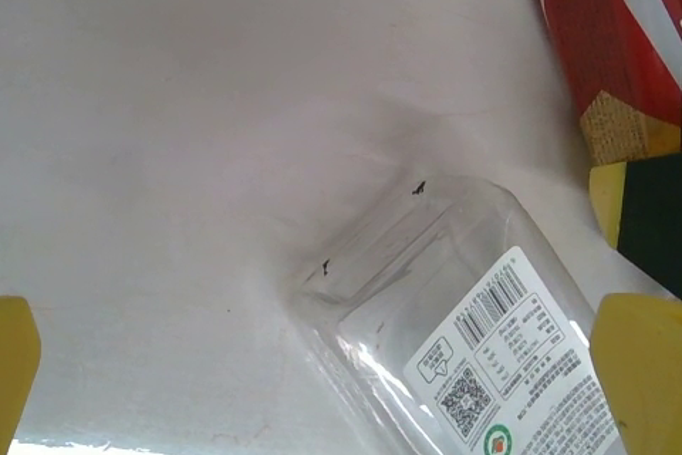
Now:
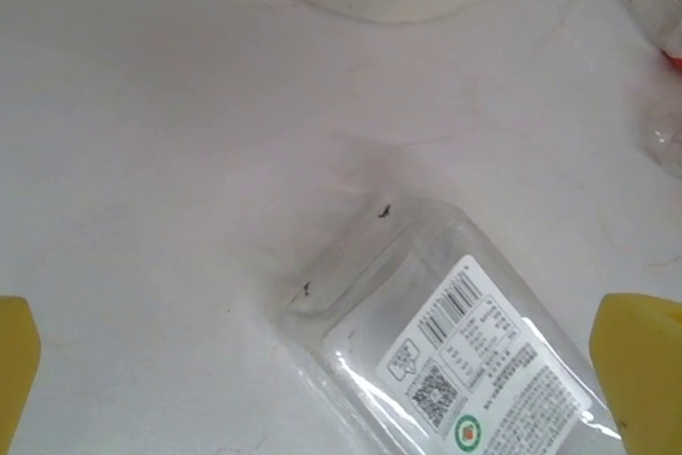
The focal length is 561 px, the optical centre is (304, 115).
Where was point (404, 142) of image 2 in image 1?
[443, 112]
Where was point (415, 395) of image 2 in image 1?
[444, 400]
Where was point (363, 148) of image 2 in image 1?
[398, 115]
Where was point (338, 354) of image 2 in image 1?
[363, 348]
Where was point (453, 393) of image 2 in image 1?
[486, 399]
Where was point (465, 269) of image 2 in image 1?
[511, 262]
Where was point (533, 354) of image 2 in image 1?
[576, 362]
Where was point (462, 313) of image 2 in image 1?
[503, 311]
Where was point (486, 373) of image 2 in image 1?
[523, 379]
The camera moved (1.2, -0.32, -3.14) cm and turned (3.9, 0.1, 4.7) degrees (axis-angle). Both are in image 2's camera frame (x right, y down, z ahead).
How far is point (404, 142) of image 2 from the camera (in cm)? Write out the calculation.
In image 1: (443, 112)
Lens distortion: small
With the camera's turn undone = (443, 112) rotated by (-3.9, -0.1, -4.7) degrees = (443, 139)
Parallax in x = 443 - 404 = 39 px
Pixels from centre = 443 - 304 = 139 px
Depth = (focal length · move right - pixels from centre · move ahead) / parallax = (561 · 1.2 - 139 · (-3.14)) / 39 = (673.2 - (-436.46)) / 39 = 1109.66 / 39 = 28.5 cm
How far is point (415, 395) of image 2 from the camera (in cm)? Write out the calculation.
In image 1: (444, 400)
Lens distortion: small
With the camera's turn undone = (444, 400) rotated by (-3.9, -0.1, -4.7) degrees = (474, 437)
Parallax in x = 474 - 415 = 59 px
Pixels from centre = 474 - 304 = 170 px
Depth = (focal length · move right - pixels from centre · move ahead) / parallax = (561 · 1.2 - 170 · (-3.14)) / 59 = (673.2 - (-533.8)) / 59 = 1207 / 59 = 20.5 cm
